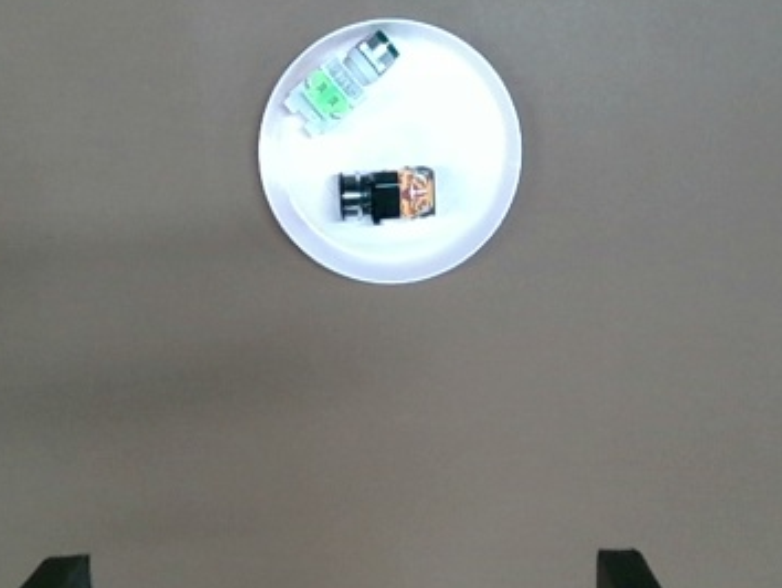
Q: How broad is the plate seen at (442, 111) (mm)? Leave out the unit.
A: 185
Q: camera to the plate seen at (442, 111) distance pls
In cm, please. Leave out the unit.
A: 60.9
